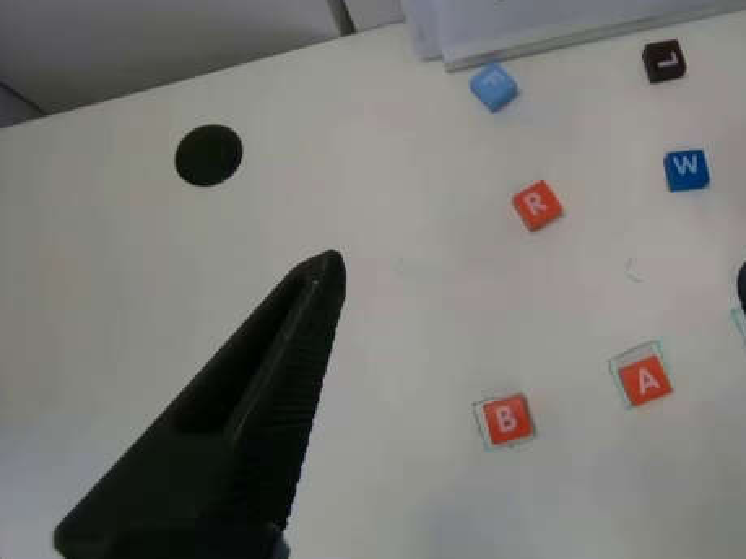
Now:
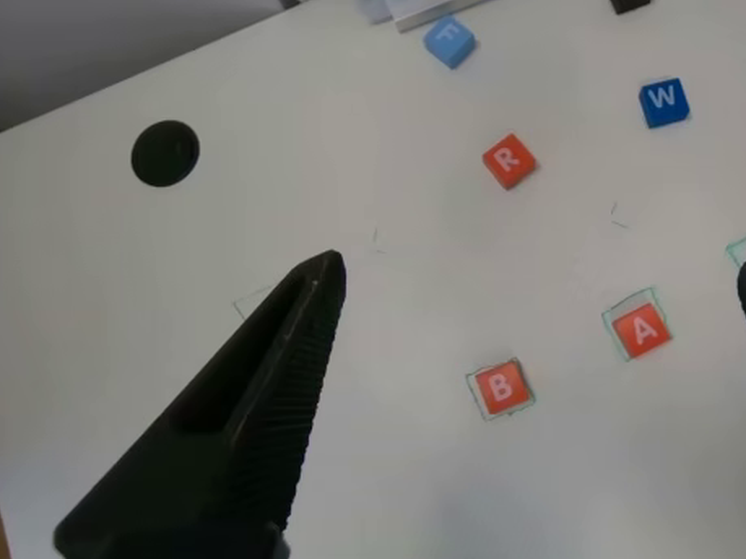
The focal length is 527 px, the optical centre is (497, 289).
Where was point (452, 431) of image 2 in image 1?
[453, 457]
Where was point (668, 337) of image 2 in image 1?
[669, 389]
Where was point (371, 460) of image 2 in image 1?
[371, 477]
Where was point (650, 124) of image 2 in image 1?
[672, 188]
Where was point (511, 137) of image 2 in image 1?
[541, 183]
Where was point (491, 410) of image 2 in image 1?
[494, 440]
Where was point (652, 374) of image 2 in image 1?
[650, 424]
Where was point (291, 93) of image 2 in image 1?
[337, 115]
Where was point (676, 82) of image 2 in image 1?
[700, 153]
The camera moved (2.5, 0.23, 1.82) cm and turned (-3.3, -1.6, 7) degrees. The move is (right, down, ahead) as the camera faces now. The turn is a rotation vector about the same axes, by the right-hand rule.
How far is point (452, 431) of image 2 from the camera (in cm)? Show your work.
Same point in image 1: (453, 457)
Lens distortion: small
Without the rotation = (453, 457) rotated by (3.3, 1.6, -7) degrees = (487, 427)
Shift in x = 487 − 452 = 35 px
Pixels from centre = 487 − 497 = -10 px
Depth = (focal length × move right − pixels from centre × move ahead) ÷ shift = (527 × 2.5 − (-10) × 1.82) ÷ 35 = (1317.5 − (-18.2)) ÷ 35 = 1335.7 ÷ 35 = 38.2 cm
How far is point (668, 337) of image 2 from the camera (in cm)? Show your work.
Same point in image 1: (669, 389)
Lens distortion: small
Without the rotation = (669, 389) rotated by (3.3, 1.6, -7) degrees = (693, 336)
Shift in x = 693 − 668 = 25 px
Pixels from centre = 693 − 497 = 196 px
Depth = (focal length × move right − pixels from centre × move ahead) ÷ shift = (527 × 2.5 − 196 × 1.82) ÷ 25 = (1317.5 − 356.72) ÷ 25 = 960.78 ÷ 25 = 38.4 cm
